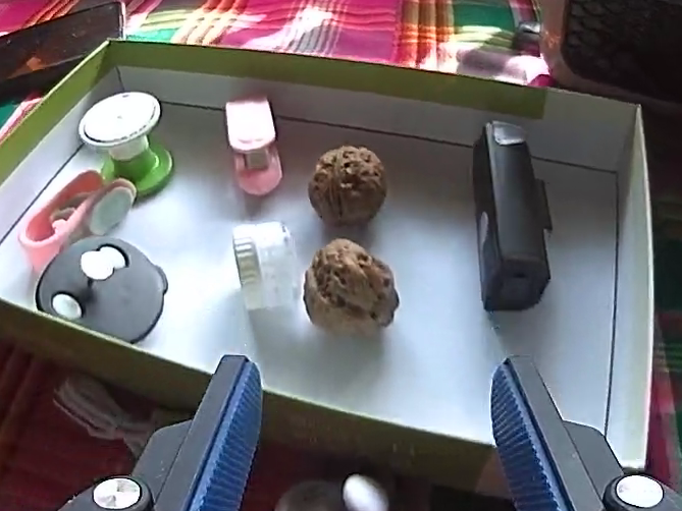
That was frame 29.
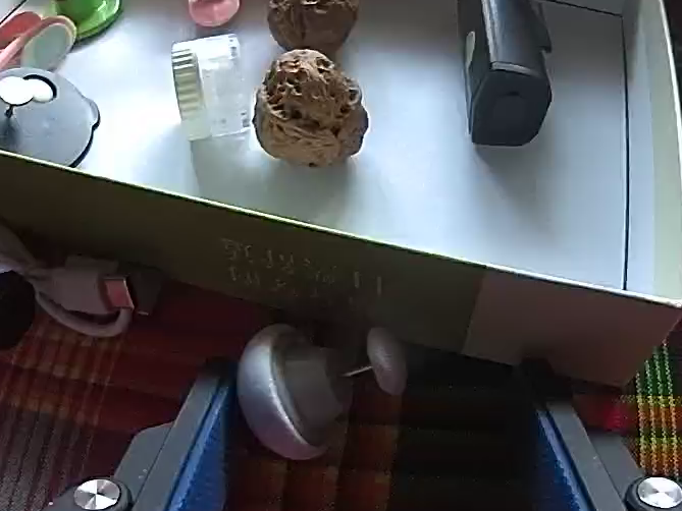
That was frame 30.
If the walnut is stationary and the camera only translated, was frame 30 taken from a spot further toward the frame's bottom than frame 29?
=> Yes.
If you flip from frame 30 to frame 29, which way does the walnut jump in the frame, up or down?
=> Down.
